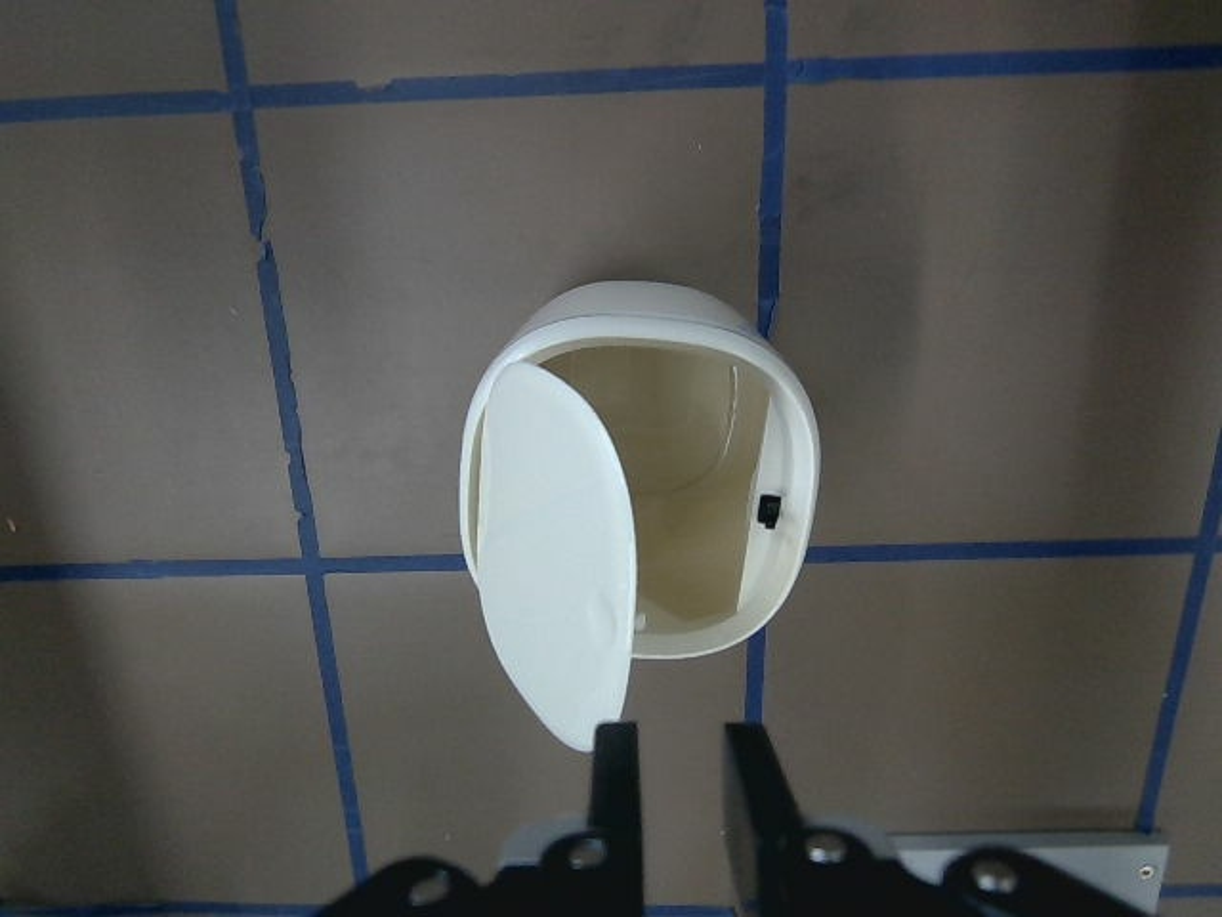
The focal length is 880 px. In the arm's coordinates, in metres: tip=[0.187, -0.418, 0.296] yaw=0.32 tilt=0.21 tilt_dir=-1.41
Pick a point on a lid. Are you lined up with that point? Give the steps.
Lid: at (554, 535)
Where the gripper would land: (659, 402)
Offset right in the picture ≈ -0.034 m
Offset up in the picture ≈ 0.003 m
Picture right, in the arm's axes = (cos(yaw), sin(yaw)) = (cos(0.32), sin(0.32)) = (0.949, 0.315)
Picture up, in the arm's axes = (-sin(yaw), cos(yaw)) = (-0.315, 0.949)
Move = offset right · picture right + offset up · picture up = -0.034 · (0.949, 0.315) + 0.003 · (-0.315, 0.949) = (-0.033, -0.008) m
Goal = tip + move = (0.187, -0.418) + (-0.033, -0.008) = (0.154, -0.426) m
Length of the move = √((-0.033)² + (-0.008)²) = 0.034 m
Lined up (within 0.02 m)? 0.034 ≥ 0.02, so no
